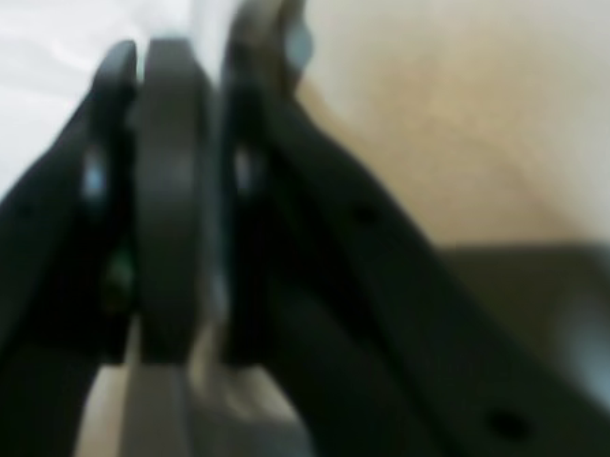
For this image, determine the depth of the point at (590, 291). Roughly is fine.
109mm.
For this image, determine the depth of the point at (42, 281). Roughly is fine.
72mm.
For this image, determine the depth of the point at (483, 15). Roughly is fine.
107mm.
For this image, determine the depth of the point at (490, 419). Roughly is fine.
64mm.
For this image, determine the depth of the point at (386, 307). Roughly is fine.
73mm.
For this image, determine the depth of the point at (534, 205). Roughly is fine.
109mm.
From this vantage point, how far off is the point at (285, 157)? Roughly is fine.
Close to 92mm.
